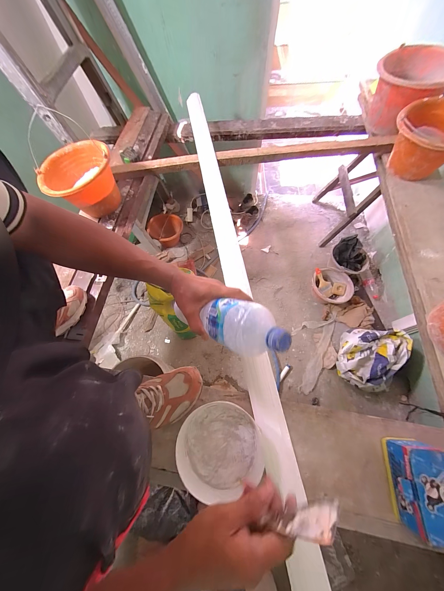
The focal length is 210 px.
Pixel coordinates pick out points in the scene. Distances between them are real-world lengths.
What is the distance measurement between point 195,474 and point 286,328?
1096mm

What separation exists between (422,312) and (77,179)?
1319mm

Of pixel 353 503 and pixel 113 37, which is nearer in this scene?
pixel 353 503

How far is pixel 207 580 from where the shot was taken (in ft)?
0.737

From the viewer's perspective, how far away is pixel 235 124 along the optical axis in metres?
1.107

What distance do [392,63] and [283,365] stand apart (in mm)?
1483

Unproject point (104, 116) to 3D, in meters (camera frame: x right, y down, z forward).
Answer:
(-0.715, -1.089, 1.258)

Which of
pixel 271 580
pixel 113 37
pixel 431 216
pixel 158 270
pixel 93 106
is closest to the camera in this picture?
pixel 158 270

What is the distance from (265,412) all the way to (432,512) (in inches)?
12.30

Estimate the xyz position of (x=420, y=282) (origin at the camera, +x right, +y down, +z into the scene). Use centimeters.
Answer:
(63.0, -4.2, 65.5)

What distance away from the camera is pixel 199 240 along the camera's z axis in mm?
1719

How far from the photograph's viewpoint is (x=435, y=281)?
637mm

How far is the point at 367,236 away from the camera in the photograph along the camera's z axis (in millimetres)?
1647

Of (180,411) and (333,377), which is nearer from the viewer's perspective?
(180,411)

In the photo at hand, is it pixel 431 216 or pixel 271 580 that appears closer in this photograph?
pixel 431 216

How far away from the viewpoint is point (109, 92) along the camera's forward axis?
3.781 ft

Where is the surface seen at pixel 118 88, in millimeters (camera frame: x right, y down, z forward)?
(-591, -1181, 1179)

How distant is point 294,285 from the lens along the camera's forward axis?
4.961ft

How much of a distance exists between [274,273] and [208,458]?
1.275m

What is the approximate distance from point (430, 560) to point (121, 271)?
1883 mm

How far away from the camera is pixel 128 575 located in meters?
0.238

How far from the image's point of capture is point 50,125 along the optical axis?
0.857 metres

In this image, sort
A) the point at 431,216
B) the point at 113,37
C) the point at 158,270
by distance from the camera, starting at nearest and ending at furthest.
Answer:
the point at 158,270, the point at 431,216, the point at 113,37
